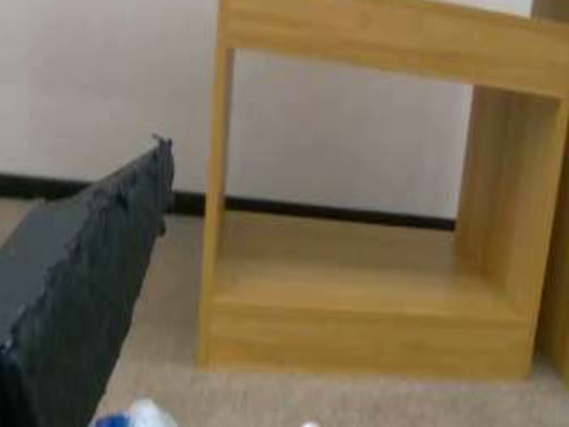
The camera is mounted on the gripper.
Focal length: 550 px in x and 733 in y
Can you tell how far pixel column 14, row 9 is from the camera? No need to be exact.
136 cm
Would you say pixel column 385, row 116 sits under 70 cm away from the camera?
no
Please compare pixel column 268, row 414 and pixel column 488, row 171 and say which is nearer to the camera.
pixel column 268, row 414
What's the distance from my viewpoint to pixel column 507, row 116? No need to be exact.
102 cm
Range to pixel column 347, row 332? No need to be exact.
90 cm
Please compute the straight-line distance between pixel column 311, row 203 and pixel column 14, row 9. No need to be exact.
81 cm
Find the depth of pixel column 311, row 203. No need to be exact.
148 cm
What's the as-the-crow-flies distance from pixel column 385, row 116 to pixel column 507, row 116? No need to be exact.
46 cm
